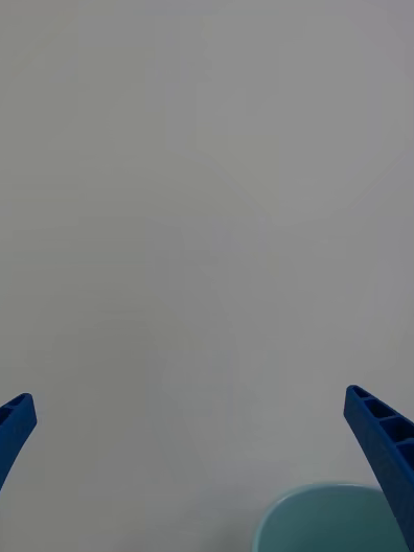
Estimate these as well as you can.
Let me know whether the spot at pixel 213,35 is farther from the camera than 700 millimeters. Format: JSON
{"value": false}
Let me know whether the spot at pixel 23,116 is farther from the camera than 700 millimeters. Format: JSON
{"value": false}
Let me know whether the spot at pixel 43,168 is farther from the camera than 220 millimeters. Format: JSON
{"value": true}
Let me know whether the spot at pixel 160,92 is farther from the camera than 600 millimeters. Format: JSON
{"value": false}
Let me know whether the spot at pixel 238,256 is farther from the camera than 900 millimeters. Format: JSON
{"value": false}
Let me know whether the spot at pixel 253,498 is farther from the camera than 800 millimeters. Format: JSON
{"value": false}
